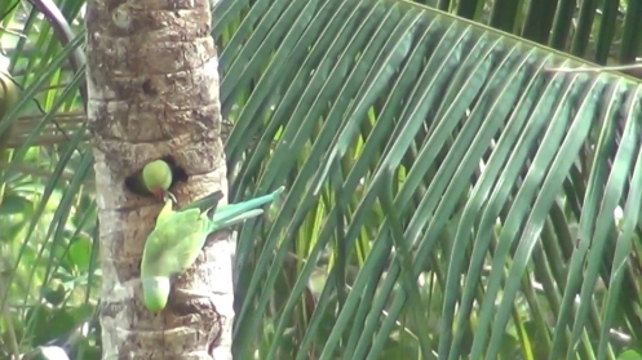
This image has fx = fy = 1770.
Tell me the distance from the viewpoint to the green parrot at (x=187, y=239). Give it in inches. The depth is 125.9 inches.
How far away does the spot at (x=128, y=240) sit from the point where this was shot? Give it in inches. It's roughly 132.8 inches from the lens.
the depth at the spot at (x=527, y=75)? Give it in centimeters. The camera is 375.4 centimeters from the spot at (x=527, y=75).
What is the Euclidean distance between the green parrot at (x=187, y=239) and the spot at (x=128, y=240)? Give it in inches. They're about 8.3 inches apart.
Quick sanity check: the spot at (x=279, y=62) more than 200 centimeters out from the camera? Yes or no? yes
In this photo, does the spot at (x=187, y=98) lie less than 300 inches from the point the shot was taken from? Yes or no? yes
